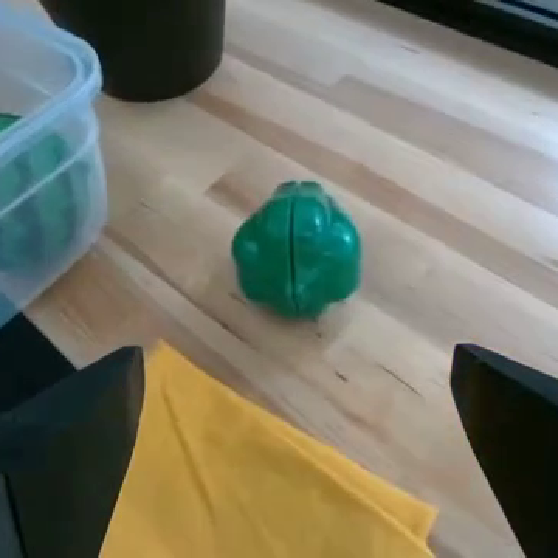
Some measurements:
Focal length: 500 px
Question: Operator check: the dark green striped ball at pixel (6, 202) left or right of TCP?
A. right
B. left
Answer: B

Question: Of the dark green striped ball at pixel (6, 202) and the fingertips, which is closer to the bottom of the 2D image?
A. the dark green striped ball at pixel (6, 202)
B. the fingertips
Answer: B

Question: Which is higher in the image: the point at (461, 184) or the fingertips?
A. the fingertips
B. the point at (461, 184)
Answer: B

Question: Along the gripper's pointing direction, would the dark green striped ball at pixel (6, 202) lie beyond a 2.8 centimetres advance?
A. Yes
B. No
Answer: A

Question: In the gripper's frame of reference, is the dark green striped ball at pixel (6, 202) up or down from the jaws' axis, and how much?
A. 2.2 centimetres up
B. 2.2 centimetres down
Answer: A

